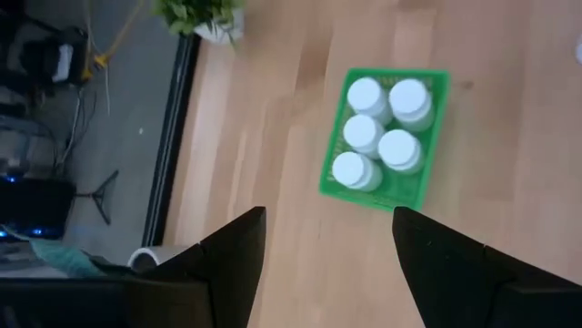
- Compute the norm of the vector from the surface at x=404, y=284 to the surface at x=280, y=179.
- 216 mm
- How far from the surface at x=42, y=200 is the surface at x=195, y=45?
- 2771 mm
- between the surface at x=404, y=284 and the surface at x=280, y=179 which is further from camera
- the surface at x=280, y=179
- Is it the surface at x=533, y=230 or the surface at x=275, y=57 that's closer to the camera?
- the surface at x=533, y=230
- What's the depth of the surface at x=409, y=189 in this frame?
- 343 mm
